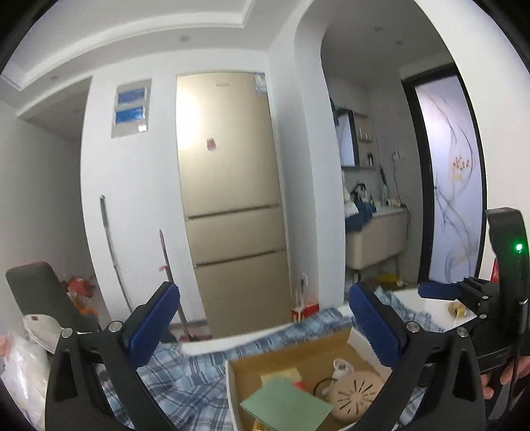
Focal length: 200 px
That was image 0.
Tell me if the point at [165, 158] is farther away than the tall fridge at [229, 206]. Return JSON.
{"estimate": true}
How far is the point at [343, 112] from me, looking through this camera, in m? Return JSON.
{"estimate_m": 1.77}
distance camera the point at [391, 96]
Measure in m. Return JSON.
{"estimate_m": 1.55}
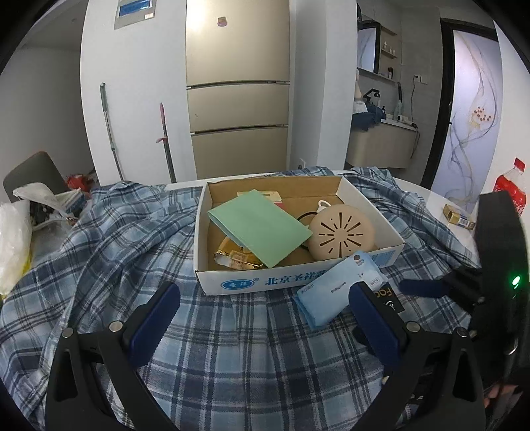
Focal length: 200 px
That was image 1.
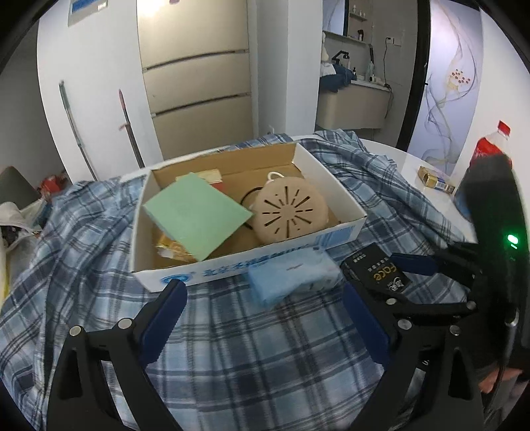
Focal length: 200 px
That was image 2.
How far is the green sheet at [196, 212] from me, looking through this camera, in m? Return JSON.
{"estimate_m": 0.19}
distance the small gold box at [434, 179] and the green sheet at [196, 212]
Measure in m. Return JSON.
{"estimate_m": 0.44}
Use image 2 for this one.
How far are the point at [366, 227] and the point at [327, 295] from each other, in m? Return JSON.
{"estimate_m": 0.11}
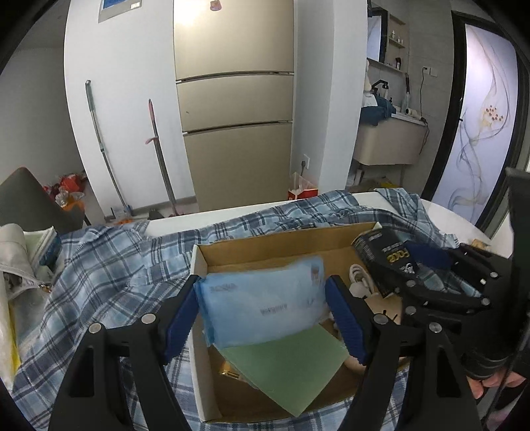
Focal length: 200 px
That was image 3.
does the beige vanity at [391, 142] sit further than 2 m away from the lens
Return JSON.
{"estimate": false}
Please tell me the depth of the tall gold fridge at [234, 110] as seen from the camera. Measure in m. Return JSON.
{"estimate_m": 0.80}
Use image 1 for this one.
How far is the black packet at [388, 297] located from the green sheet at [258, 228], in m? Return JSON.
{"estimate_m": 0.15}
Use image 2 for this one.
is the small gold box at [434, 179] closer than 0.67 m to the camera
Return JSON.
{"estimate": true}
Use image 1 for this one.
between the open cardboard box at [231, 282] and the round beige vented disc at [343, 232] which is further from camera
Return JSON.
{"estimate": "round beige vented disc"}
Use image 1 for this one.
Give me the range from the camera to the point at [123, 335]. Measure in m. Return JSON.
{"estimate_m": 0.06}
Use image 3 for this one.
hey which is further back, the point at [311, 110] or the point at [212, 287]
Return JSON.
{"estimate": "point at [311, 110]"}
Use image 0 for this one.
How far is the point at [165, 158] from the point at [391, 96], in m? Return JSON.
{"estimate_m": 2.30}
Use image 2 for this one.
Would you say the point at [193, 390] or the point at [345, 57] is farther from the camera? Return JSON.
{"estimate": "point at [345, 57]"}
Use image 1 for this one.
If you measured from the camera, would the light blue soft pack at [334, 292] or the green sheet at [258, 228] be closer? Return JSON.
{"estimate": "light blue soft pack"}
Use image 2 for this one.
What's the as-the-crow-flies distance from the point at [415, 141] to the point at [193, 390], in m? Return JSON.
{"estimate_m": 2.17}
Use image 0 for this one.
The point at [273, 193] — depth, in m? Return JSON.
{"estimate_m": 1.08}
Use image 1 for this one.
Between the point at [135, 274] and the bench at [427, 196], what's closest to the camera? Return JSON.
{"estimate": "point at [135, 274]"}
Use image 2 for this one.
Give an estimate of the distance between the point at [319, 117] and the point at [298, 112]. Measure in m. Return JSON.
{"estimate_m": 0.25}
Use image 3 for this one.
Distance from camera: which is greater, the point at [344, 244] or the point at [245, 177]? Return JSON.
{"estimate": "point at [245, 177]"}
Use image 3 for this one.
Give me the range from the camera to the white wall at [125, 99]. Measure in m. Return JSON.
{"estimate_m": 0.92}
